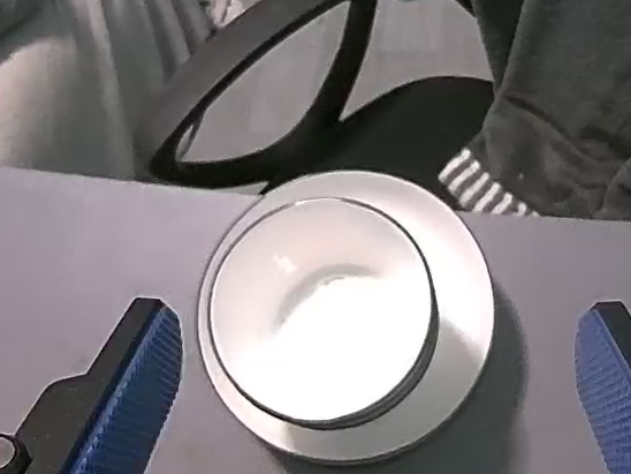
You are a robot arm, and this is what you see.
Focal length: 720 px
Does the large white bowl at pixel column 322, row 296 have a width below 20 cm? Return a boolean.
True

Which way, left or right, should the plate at pixel column 456, row 265 be dragged across the image to reach the large white bowl at pixel column 322, row 296?
left

